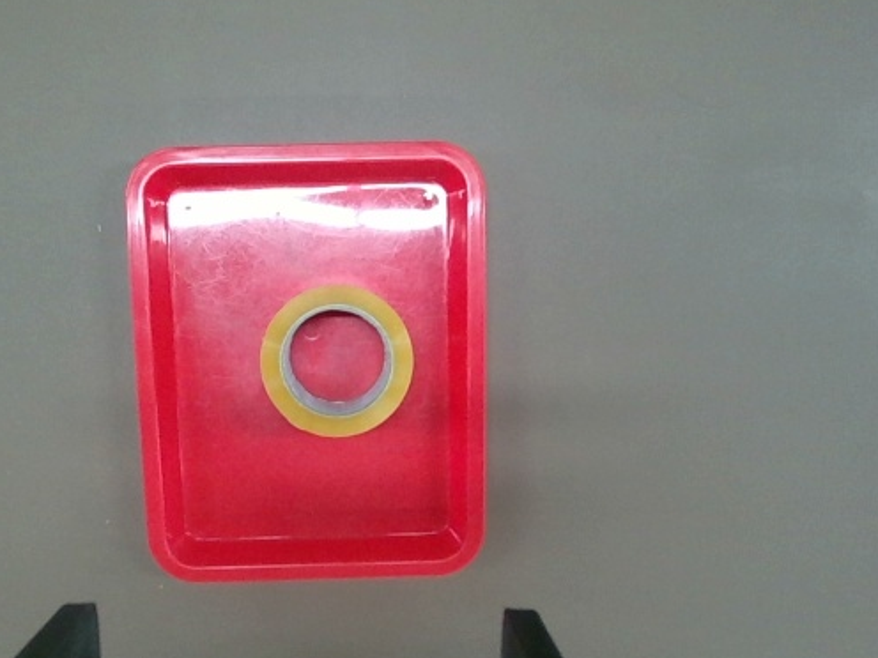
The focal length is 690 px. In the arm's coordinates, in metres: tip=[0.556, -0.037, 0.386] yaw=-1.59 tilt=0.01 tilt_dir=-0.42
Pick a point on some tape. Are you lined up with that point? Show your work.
Tape: pixel (333, 418)
Going straight down, the gripper lands at: (330, 406)
Error right in the picture ≈ 0.003 m
Error up in the picture ≈ -0.006 m
Picture right, in the arm's axes = (cos(yaw), sin(yaw)) = (cos(-1.59), sin(-1.59)) = (-0.019, -1.000)
Picture up, in the arm's axes = (-sin(yaw), cos(yaw)) = (1.000, -0.019)
Move = error right · picture right + error up · picture up = 0.003 · (-0.019, -1.000) + (-0.006) · (1.000, -0.019) = (-0.006, -0.003) m
New position = tip + move = (0.556, -0.037) + (-0.006, -0.003) = (0.550, -0.040) m
Distance to move = √((-0.006)² + (-0.003)²) = 0.007 m
Lined up (within 0.02 m)? 0.007 < 0.02, so yes
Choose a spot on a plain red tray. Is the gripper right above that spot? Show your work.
Plain red tray: pixel (238, 230)
Going straight down, the gripper lands at: (330, 406)
Error right in the picture ≈ -0.070 m
Error up in the picture ≈ 0.136 m
Picture right, in the arm's axes = (cos(yaw), sin(yaw)) = (cos(-1.59), sin(-1.59)) = (-0.019, -1.000)
Picture up, in the arm's axes = (-sin(yaw), cos(yaw)) = (1.000, -0.019)
Move = error right · picture right + error up · picture up = -0.070 · (-0.019, -1.000) + 0.136 · (1.000, -0.019) = (0.137, 0.067) m
New position = tip + move = (0.556, -0.037) + (0.137, 0.067) = (0.693, 0.030) m
Distance to move = √(0.137² + 0.067²) = 0.153 m
Lined up (within 0.02 m)? 0.153 ≥ 0.02, so no
